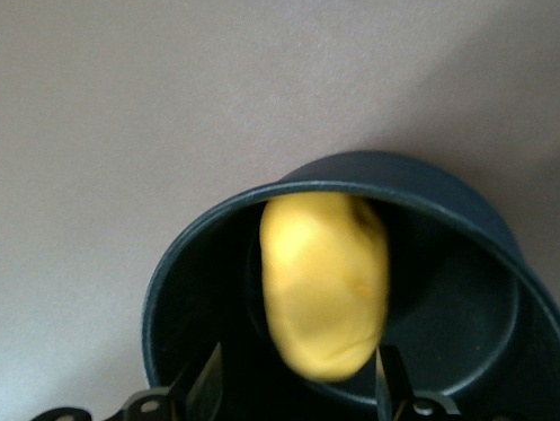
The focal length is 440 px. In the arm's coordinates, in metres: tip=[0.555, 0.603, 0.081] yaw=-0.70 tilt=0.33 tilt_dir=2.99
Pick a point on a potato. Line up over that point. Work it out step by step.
Potato: at (325, 283)
Where the gripper would land: (310, 347)
Error right in the picture ≈ 0.006 m
Error up in the picture ≈ 0.029 m
Picture right, in the arm's axes = (cos(yaw), sin(yaw)) = (cos(-0.70), sin(-0.70)) = (0.765, -0.644)
Picture up, in the arm's axes = (-sin(yaw), cos(yaw)) = (0.644, 0.765)
Move = error right × picture right + error up × picture up = 0.006 × (0.765, -0.644) + 0.029 × (0.644, 0.765) = (0.023, 0.018) m
New position = tip + move = (0.555, 0.603) + (0.023, 0.018) = (0.578, 0.621) m
Distance to move = √(0.023² + 0.018²) = 0.029 m
Lined up to begin with (within 0.02 m)? 0.029 ≥ 0.02, so no
